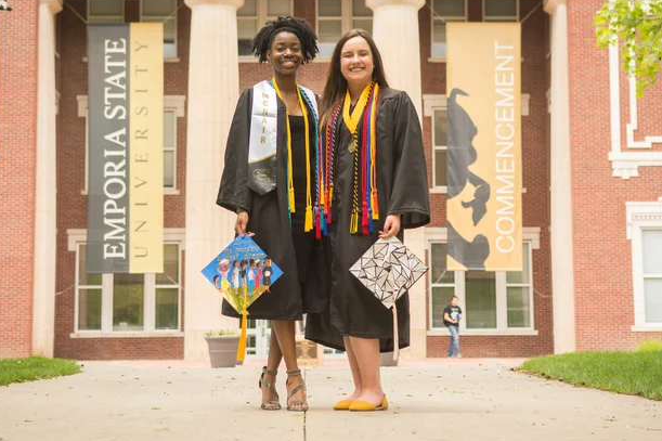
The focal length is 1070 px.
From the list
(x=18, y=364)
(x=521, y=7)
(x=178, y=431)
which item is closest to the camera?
(x=178, y=431)

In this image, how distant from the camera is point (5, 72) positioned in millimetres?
25870

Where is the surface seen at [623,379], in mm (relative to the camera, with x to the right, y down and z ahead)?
(2877, 1566, 10510)

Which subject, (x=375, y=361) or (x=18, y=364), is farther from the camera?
(x=18, y=364)

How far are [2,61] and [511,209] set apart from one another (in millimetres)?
12810

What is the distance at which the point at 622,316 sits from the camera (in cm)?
2559

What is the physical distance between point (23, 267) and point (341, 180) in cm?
2015

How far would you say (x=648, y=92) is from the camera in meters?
25.9

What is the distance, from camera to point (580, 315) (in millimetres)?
25531

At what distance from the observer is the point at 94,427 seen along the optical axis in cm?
578

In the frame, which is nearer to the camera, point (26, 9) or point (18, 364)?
point (18, 364)

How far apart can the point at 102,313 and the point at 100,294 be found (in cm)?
54

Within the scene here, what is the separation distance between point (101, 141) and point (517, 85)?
33.7 ft

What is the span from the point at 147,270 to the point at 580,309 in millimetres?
10377

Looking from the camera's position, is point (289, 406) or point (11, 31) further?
point (11, 31)

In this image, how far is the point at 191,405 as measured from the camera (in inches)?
292

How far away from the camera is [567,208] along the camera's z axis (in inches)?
1032

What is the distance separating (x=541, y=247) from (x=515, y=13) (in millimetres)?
6631

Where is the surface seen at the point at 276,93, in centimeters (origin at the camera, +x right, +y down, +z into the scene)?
(-36, -84, 708)

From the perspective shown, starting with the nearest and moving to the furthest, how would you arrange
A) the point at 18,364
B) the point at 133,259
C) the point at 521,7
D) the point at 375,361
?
the point at 375,361
the point at 18,364
the point at 133,259
the point at 521,7

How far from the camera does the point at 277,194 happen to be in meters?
6.86

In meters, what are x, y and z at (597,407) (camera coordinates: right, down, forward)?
(1.83, 1.29, 7.35)

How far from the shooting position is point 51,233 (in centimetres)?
2650
